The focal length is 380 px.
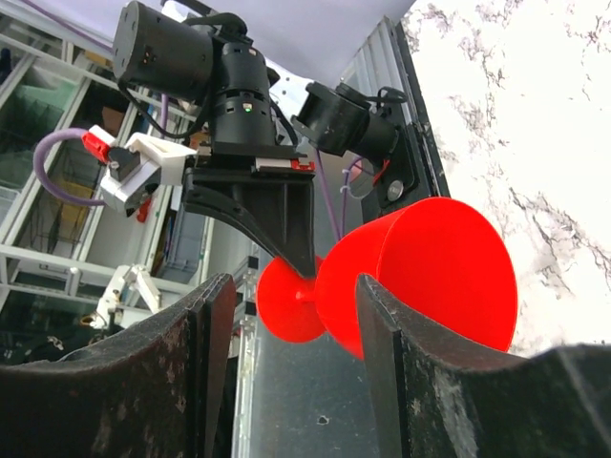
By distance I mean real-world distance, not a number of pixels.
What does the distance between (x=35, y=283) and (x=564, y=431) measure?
8.687 ft

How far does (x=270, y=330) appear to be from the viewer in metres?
0.292

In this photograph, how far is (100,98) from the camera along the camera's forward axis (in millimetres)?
2420

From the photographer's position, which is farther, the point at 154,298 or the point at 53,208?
the point at 53,208

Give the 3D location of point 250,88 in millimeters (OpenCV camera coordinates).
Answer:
(-48, -120, 311)

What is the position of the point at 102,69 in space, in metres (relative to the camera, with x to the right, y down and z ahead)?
(-1.324, -1.046, 2.380)

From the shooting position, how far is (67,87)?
91.92 inches

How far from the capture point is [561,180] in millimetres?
326

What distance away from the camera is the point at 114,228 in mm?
2189

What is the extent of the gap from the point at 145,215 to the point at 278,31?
190.8 cm

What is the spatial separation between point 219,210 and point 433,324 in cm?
23.8

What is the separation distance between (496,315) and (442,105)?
0.380 m

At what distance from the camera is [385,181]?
539 mm

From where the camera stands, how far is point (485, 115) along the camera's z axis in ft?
1.383

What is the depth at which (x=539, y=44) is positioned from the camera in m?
0.383

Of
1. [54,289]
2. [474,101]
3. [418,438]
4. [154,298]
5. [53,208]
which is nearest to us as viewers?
[418,438]

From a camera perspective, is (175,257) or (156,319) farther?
(175,257)

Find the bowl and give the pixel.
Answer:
(421,272)
